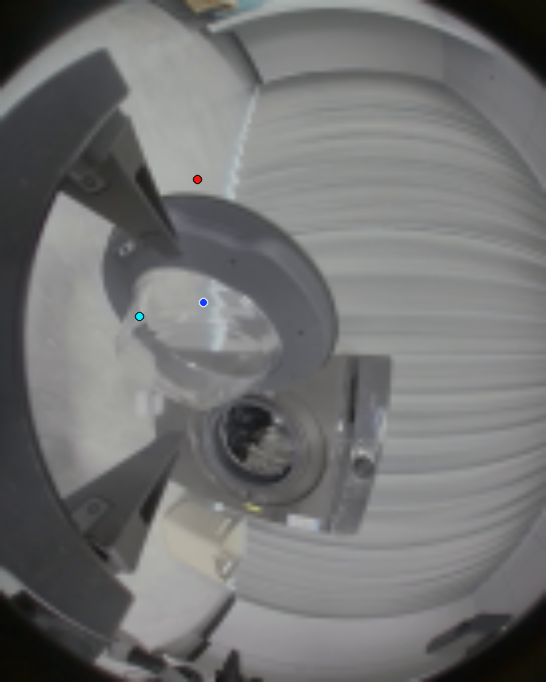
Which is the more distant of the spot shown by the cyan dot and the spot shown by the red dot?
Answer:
The spot shown by the red dot
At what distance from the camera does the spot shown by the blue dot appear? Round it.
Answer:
22 centimetres
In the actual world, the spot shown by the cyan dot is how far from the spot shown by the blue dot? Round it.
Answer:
9 centimetres
